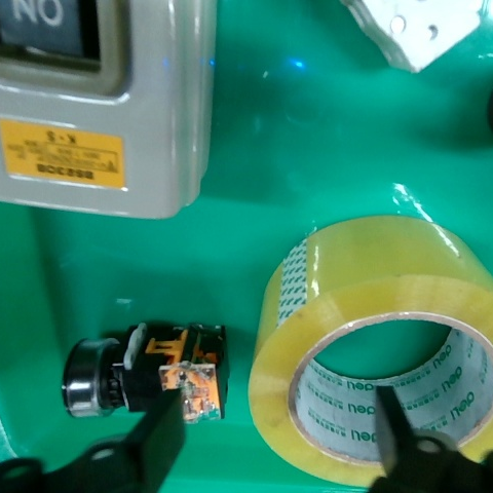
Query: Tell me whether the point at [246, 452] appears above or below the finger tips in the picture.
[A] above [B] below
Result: [B] below
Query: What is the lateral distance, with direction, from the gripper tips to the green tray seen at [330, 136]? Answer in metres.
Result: Right 0.020 m
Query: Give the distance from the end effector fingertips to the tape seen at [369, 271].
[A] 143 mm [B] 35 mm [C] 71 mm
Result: [C] 71 mm
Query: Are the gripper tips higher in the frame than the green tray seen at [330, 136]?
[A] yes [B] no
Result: [B] no
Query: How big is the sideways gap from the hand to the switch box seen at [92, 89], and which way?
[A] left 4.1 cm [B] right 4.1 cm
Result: [A] left 4.1 cm
